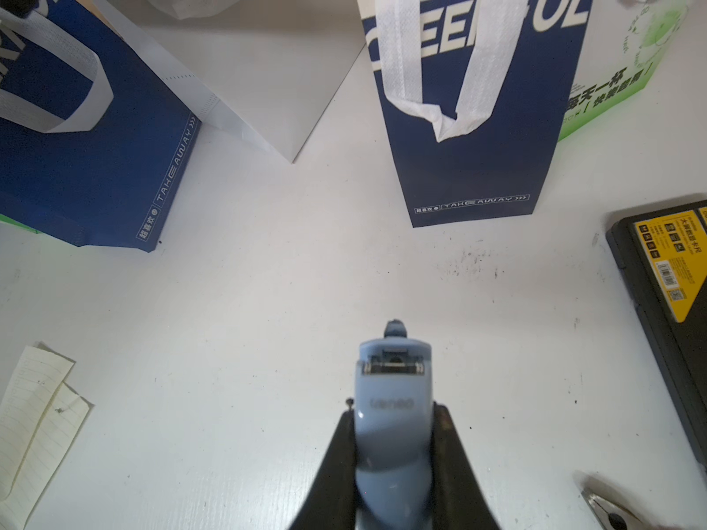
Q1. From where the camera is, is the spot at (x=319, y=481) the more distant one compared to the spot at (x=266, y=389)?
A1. no

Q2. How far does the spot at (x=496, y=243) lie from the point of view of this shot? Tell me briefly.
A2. Looks like 282 mm.

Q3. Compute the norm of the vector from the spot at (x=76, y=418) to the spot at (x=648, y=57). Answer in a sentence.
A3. It's about 679 mm.

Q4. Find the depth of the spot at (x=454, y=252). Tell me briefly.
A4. 293 mm, roughly.

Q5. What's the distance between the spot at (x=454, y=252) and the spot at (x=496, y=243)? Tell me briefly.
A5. Somewhere around 42 mm.

